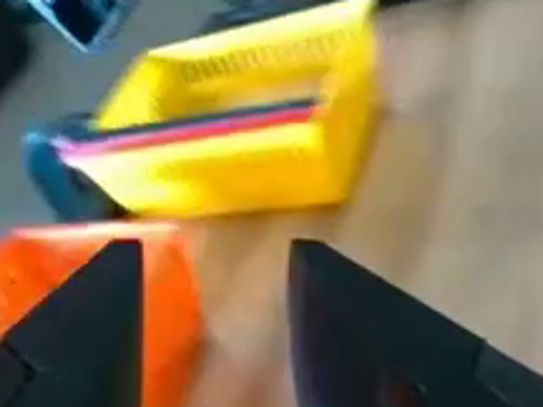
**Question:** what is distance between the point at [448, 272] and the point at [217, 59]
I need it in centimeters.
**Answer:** 21.4 centimeters

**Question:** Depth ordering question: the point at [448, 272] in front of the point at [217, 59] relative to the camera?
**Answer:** Yep

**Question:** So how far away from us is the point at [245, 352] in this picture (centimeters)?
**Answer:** 36.0 centimeters

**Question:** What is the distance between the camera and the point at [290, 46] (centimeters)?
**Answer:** 47.3 centimeters

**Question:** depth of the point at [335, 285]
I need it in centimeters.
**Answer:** 9.2 centimeters

